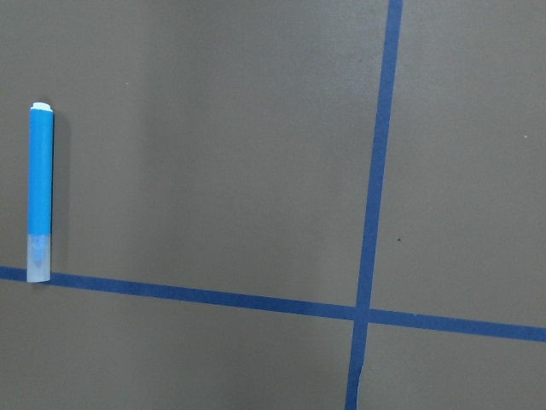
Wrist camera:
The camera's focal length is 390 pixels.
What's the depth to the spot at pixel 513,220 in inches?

11.0 in

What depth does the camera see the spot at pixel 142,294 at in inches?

11.7 in

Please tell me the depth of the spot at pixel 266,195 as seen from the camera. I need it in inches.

11.5 in

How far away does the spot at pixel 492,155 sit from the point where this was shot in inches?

11.0 in

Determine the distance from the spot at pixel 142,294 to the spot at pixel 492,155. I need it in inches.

10.9 in

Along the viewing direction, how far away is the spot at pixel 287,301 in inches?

11.4 in

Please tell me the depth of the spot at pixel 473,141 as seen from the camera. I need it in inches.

11.1 in

